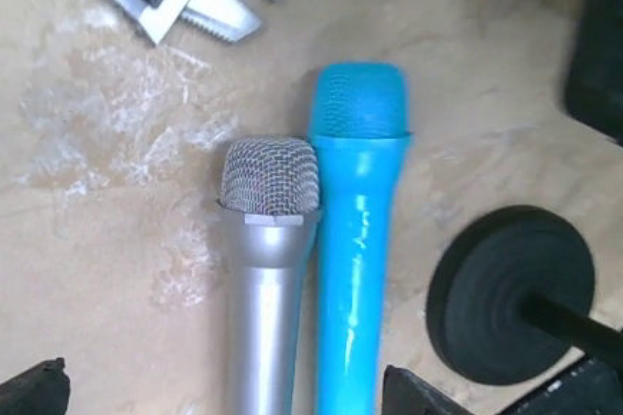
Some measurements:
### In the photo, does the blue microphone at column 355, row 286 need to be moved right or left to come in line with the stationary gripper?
Left

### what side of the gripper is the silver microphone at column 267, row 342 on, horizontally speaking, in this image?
Right

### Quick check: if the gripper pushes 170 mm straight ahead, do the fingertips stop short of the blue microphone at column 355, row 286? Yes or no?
No

